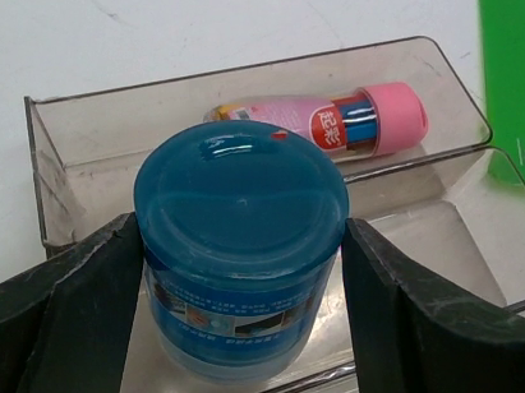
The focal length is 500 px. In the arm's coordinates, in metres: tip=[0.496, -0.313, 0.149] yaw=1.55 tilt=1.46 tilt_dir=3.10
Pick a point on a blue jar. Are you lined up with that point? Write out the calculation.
Blue jar: pixel (242, 245)
Going straight down, the gripper lands at: (243, 229)
Offset right in the image ~ -0.002 m
Offset up in the image ~ -0.012 m
Image right, in the arm's axes = (cos(yaw), sin(yaw)) = (cos(1.55), sin(1.55)) = (0.021, 1.000)
Image up, in the arm's axes = (-sin(yaw), cos(yaw)) = (-1.000, 0.021)
Move = offset right * image right + offset up * image up = -0.002 * (0.021, 1.000) + (-0.012) * (-1.000, 0.021) = (0.012, -0.002) m
Target = tip + move = (0.496, -0.313) + (0.012, -0.002) = (0.508, -0.315) m
Distance to move = sqrt(0.012**2 + (-0.002)**2) = 0.012 m
Lined up (within 0.02 m)? 0.012 < 0.02, so yes
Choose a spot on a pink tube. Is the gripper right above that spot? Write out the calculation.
Pink tube: pixel (328, 123)
Going straight down, the gripper lands at: (243, 229)
Offset right in the image ~ 0.051 m
Offset up in the image ~ 0.107 m
Image right, in the arm's axes = (cos(yaw), sin(yaw)) = (cos(1.55), sin(1.55)) = (0.021, 1.000)
Image up, in the arm's axes = (-sin(yaw), cos(yaw)) = (-1.000, 0.021)
Move = offset right * image right + offset up * image up = 0.051 * (0.021, 1.000) + 0.107 * (-1.000, 0.021) = (-0.106, 0.053) m
Target = tip + move = (0.496, -0.313) + (-0.106, 0.053) = (0.390, -0.260) m
Distance to move = sqrt((-0.106)**2 + 0.053**2) = 0.119 m
Lined up (within 0.02 m)? 0.119 >= 0.02, so no
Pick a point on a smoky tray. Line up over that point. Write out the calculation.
Smoky tray: pixel (463, 124)
Going straight down, the gripper lands at: (243, 229)
Offset right in the image ~ 0.126 m
Offset up in the image ~ 0.109 m
Image right, in the arm's axes = (cos(yaw), sin(yaw)) = (cos(1.55), sin(1.55)) = (0.021, 1.000)
Image up, in the arm's axes = (-sin(yaw), cos(yaw)) = (-1.000, 0.021)
Move = offset right * image right + offset up * image up = 0.126 * (0.021, 1.000) + 0.109 * (-1.000, 0.021) = (-0.106, 0.128) m
Target = tip + move = (0.496, -0.313) + (-0.106, 0.128) = (0.390, -0.185) m
Distance to move = sqrt((-0.106)**2 + 0.128**2) = 0.166 m
Lined up already (within 0.02 m)? 0.166 >= 0.02, so no
